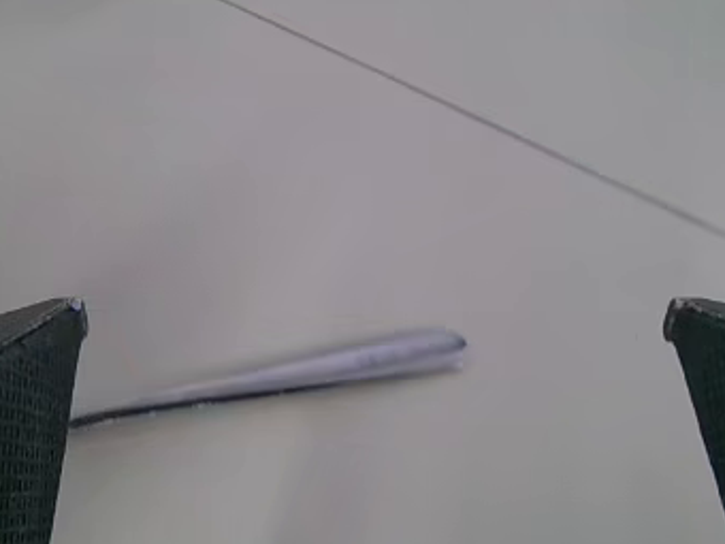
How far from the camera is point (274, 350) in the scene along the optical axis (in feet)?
0.704

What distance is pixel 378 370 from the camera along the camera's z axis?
0.212 m

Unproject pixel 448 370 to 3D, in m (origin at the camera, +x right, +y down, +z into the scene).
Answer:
(0.022, 0.026, 0.225)

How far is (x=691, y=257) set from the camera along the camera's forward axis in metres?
0.299

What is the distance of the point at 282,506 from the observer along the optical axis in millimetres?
188

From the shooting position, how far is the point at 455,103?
31.7 cm

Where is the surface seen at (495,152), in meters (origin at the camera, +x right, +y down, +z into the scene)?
(0.046, -0.042, 0.305)

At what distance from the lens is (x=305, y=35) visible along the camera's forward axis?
31.6cm

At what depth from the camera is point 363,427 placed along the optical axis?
208mm

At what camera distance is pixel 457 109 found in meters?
0.317

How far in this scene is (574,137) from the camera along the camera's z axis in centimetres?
32.6

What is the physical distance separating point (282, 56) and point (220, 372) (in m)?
0.143

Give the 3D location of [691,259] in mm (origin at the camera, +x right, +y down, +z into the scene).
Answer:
(110, -4, 299)
